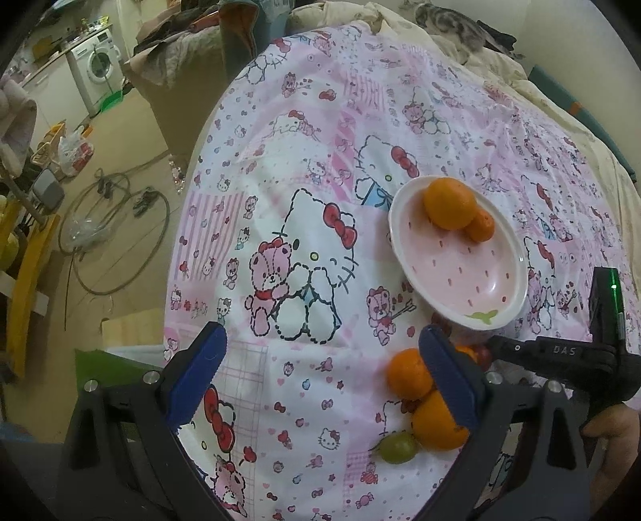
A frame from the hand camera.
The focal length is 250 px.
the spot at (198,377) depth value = 0.077 m
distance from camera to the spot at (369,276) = 0.225 m
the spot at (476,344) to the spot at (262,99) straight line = 0.408 m
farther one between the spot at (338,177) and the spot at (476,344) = The spot at (338,177)
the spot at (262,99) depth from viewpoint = 0.297 m
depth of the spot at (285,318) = 0.188 m
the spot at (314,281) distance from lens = 0.198 m
